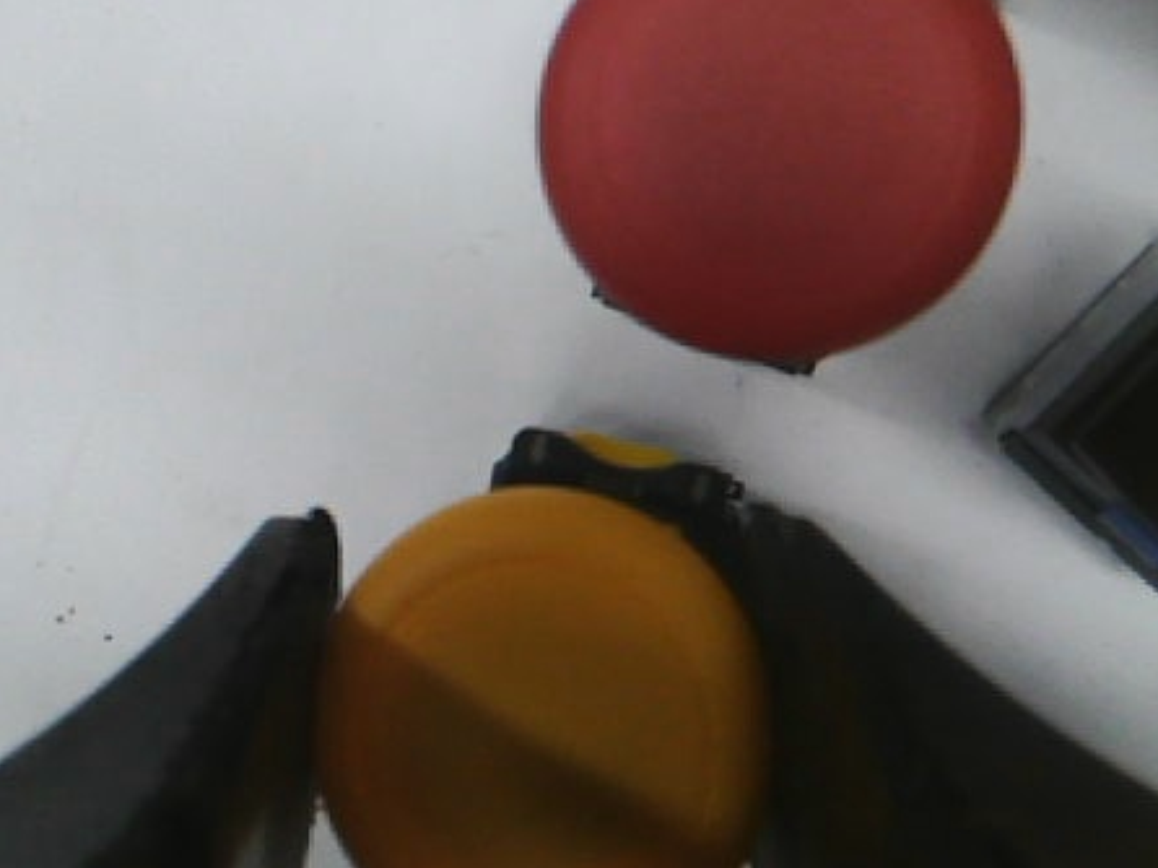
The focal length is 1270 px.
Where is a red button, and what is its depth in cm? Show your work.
Position in the image: (780, 92)
Endpoints: (557, 212), (1003, 33)
Span in pixels = sqrt((1003 - 557)**2 + (212 - 33)**2) = 481 px
True span ~ 3.7 cm
Distance from the camera = focal length * true span / span in pixels = 1270 * 3.7 / 481 = 9.8 cm
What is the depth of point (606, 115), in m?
0.103
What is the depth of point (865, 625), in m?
0.100
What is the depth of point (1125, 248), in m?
0.169
